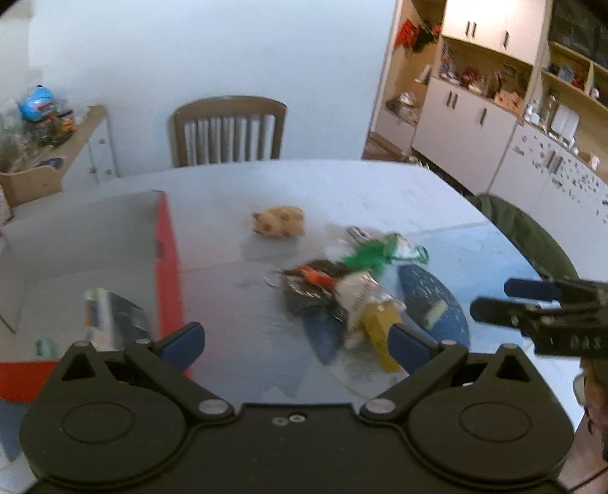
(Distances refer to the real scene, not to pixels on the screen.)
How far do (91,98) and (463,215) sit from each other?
1350 millimetres

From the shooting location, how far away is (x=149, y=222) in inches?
12.86

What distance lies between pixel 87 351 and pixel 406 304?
1.233 feet

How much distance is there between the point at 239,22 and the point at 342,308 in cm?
113.4

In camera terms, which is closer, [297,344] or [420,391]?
[420,391]

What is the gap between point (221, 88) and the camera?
0.99 metres

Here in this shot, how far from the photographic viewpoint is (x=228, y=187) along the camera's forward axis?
20.56 inches

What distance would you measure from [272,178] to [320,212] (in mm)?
139

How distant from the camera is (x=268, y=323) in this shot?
1.072 feet

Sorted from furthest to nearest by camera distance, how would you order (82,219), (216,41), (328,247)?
(216,41) → (328,247) → (82,219)

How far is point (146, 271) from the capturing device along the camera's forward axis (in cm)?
35.0

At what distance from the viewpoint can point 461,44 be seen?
167.3cm

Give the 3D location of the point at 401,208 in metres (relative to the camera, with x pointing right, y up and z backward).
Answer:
(0.212, 0.105, -0.553)

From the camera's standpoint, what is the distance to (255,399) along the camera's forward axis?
0.847 feet

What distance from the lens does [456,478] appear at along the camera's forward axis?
0.114 ft

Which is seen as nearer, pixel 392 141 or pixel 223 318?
pixel 223 318

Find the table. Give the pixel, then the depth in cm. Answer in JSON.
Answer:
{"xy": [380, 190], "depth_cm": 59.2}

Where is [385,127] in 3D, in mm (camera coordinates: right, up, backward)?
(967, 1463, -2800)

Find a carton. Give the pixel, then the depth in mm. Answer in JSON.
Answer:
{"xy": [110, 315], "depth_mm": 242}

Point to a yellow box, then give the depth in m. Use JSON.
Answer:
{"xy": [380, 326], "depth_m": 0.286}

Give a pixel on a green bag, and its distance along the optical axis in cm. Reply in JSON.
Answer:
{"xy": [376, 253], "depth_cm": 38.9}
